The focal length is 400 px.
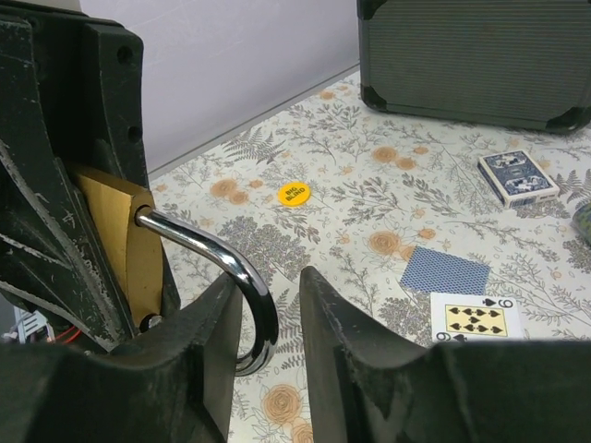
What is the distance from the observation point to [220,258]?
12.6cm

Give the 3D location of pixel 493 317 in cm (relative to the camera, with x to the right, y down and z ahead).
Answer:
(21.0, 10.2, 43.4)

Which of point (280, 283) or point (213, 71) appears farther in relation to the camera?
point (213, 71)

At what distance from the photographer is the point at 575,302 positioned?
1.417 feet

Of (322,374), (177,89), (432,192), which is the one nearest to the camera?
(322,374)

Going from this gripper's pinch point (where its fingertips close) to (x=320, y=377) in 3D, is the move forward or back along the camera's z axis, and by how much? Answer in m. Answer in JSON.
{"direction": "back", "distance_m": 0.064}

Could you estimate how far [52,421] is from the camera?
30 millimetres

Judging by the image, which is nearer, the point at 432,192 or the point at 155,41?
the point at 432,192

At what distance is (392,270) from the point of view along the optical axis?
1.621ft

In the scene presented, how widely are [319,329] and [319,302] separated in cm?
1.6

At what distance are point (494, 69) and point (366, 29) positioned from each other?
0.635ft

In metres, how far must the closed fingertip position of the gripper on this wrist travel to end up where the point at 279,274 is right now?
0.372

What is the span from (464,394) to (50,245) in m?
0.158

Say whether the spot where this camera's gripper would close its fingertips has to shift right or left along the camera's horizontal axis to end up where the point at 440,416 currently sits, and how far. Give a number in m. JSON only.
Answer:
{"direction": "right", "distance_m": 0.021}

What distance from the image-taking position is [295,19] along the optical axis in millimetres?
815

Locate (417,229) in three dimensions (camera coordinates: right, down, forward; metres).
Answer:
(0.159, 0.010, 0.532)

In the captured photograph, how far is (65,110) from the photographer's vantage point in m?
0.161

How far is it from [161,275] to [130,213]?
0.114 feet

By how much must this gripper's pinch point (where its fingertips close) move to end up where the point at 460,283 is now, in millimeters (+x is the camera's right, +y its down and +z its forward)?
(198, 52, 319)

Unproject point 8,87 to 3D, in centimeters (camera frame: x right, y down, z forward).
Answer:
(-9.4, -4.4, 12.5)

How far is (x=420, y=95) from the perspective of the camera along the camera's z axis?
657mm

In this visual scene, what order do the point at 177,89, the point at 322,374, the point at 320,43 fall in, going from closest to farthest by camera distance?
the point at 322,374 → the point at 177,89 → the point at 320,43

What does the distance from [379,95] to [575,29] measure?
0.276m

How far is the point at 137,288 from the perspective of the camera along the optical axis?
0.493 feet

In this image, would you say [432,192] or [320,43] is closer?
[432,192]

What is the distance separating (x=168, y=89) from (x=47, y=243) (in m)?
0.663

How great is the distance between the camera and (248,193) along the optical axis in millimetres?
635
